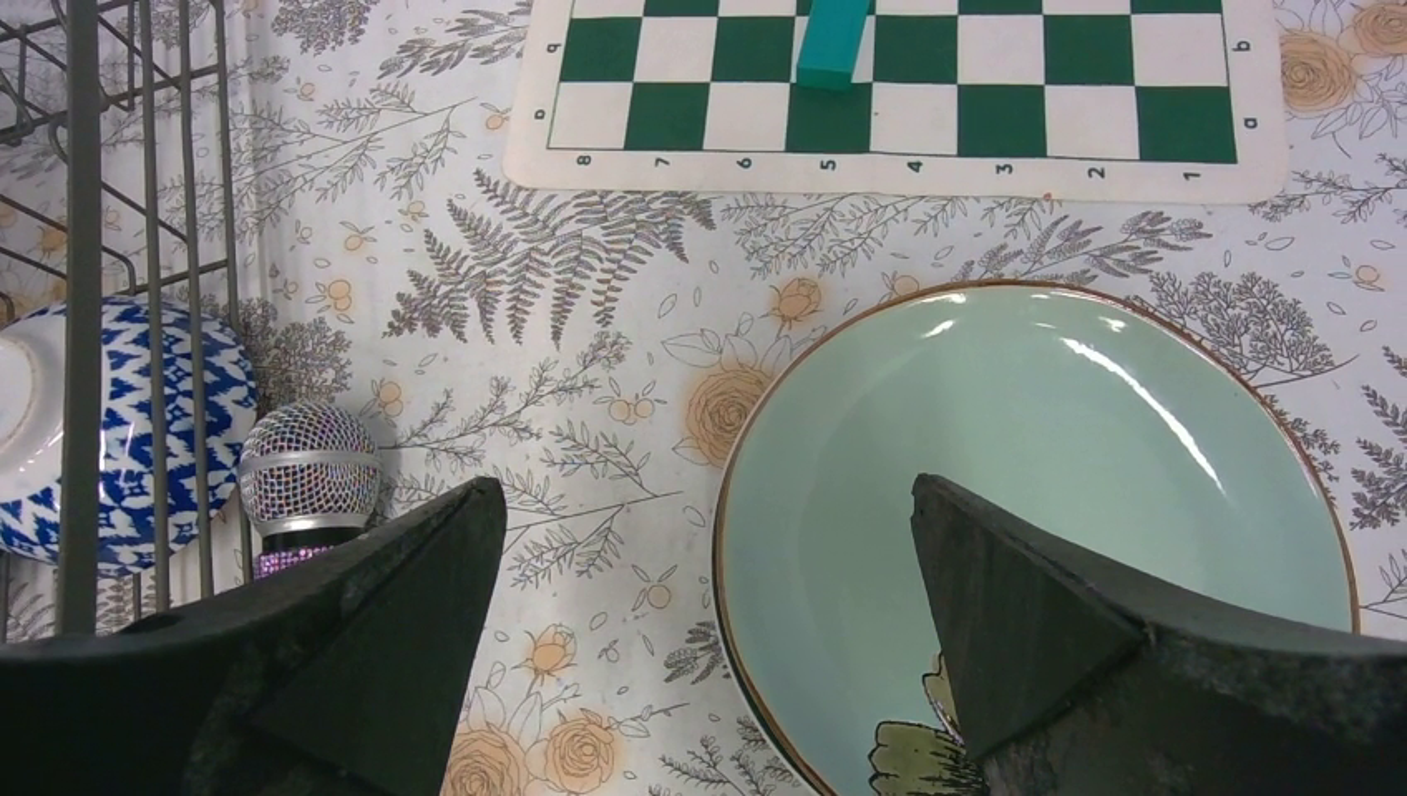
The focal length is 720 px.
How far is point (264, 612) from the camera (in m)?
0.078
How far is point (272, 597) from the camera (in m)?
0.084
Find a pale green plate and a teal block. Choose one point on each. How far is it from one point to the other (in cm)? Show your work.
Pale green plate: pixel (1017, 388), depth ≈ 28.0 cm
Teal block: pixel (842, 33), depth ≈ 31.8 cm
Difference in the image plane ≈ 17.1 cm
Depth difference = 31.8 − 28.0 = 3.8 cm
Total distance = √(difference in the image plane² + depth difference²) = √(17.1² + 3.8²) = 17.5 cm
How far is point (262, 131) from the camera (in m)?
0.362
